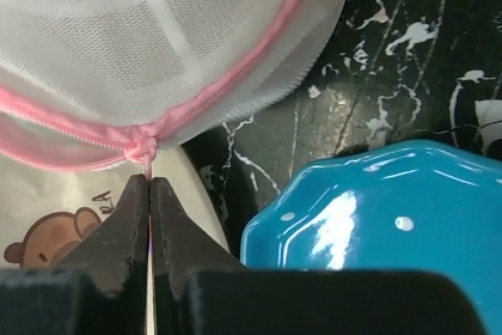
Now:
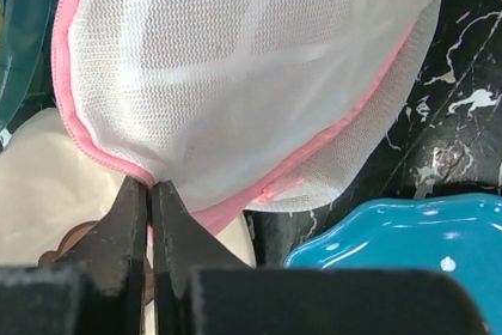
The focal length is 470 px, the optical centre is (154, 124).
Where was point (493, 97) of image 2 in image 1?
[429, 29]
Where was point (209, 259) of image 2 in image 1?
on the gripper
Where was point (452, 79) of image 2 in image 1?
[384, 18]
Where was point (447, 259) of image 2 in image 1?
[403, 217]
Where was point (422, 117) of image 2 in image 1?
[361, 65]
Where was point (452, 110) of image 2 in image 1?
[390, 52]
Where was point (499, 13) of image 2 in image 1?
out of view
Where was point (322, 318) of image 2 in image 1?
on the gripper
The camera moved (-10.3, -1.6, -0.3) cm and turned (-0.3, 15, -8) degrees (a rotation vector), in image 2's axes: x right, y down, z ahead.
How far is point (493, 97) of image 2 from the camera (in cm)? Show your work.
Same point in image 1: (429, 29)
Lens distortion: too large to triangulate
Estimated depth ≈ 23.7 cm
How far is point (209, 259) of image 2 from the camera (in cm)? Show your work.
Same point in image 1: it moves with the camera, so can't triangulate
Estimated depth ≈ 8.2 cm
